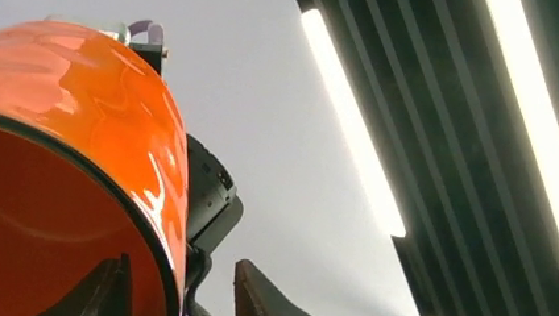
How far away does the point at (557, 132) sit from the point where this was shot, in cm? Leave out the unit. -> 204
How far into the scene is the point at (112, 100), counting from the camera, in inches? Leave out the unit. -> 5
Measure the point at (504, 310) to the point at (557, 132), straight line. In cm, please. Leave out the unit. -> 106
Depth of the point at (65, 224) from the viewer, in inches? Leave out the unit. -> 7
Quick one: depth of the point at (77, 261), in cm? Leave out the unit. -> 17
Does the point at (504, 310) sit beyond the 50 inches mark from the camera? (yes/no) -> Yes.
